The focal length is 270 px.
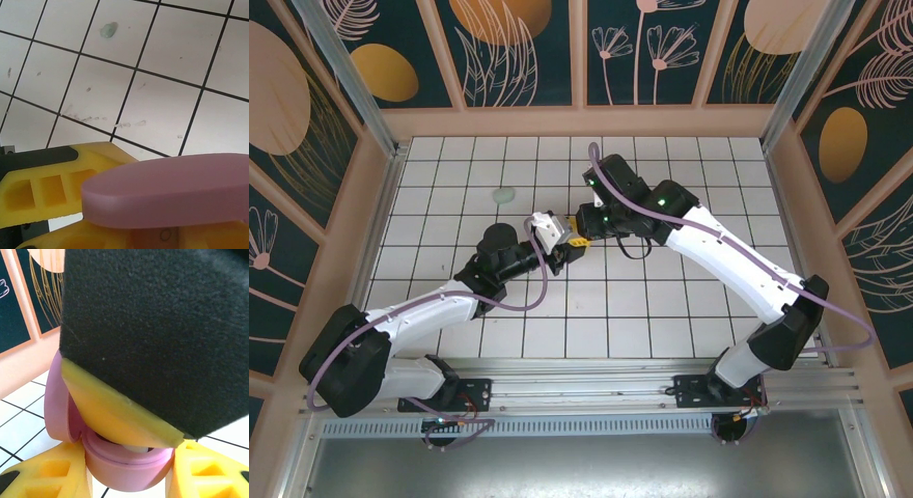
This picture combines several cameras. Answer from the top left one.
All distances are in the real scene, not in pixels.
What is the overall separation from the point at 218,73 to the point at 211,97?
0.032 m

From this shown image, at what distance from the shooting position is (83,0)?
431 mm

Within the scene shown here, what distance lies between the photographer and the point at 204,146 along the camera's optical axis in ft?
1.094

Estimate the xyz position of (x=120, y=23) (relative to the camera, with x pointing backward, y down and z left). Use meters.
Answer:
(-0.400, -0.151, 0.005)

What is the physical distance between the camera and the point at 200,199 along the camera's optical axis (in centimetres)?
6.1

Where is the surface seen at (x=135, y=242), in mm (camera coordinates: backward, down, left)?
(-87, 38, -4)

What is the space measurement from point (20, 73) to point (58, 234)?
43.9 cm

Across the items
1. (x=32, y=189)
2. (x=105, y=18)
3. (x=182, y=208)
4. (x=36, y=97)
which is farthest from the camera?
(x=36, y=97)

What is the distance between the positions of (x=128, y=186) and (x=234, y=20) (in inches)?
13.17

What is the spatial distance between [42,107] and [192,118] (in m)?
0.239

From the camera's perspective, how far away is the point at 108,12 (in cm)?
41.0

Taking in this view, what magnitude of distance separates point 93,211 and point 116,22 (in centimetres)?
37.6

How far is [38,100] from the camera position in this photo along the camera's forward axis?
17.48 inches

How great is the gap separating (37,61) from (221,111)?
12.01 inches

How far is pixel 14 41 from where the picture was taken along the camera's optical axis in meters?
0.478

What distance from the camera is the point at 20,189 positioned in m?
0.102

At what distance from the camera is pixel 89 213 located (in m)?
0.070

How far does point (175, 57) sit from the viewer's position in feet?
1.183

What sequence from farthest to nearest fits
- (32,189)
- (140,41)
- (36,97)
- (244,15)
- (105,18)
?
1. (36,97)
2. (105,18)
3. (140,41)
4. (244,15)
5. (32,189)

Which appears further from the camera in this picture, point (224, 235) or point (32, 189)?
point (32, 189)

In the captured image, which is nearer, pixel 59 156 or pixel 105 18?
pixel 59 156

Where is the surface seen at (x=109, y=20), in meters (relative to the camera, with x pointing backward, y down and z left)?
(-0.408, -0.159, 0.023)

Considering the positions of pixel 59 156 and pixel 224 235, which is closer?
pixel 224 235
